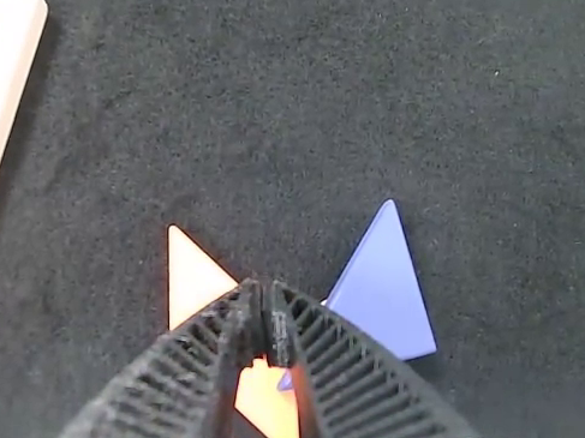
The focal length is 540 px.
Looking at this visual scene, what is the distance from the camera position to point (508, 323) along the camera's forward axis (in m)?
0.179

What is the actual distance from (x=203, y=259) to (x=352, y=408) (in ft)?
0.277

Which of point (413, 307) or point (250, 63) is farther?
point (250, 63)

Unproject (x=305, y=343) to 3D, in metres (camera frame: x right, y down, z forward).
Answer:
(0.003, 0.026, 0.112)

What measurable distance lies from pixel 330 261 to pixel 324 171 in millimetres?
31

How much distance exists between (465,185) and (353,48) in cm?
6.4

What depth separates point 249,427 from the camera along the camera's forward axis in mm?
158

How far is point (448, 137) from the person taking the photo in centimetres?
19.5

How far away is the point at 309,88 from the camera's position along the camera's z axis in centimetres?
19.2

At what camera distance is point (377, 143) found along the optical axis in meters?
0.190

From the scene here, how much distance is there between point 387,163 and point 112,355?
0.107 m

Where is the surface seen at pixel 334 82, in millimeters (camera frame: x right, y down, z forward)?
(15, -49, 194)

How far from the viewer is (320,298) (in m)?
0.172

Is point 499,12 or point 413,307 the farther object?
point 499,12

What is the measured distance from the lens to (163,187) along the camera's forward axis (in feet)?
0.573

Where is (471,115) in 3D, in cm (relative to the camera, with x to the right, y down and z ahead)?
(6.5, -3.8, 19.8)

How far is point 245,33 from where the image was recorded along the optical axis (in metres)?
0.195

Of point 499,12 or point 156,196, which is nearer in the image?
point 156,196

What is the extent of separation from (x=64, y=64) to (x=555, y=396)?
19.3 cm

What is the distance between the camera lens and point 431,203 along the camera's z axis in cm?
18.7

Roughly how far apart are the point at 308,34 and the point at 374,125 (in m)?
0.041
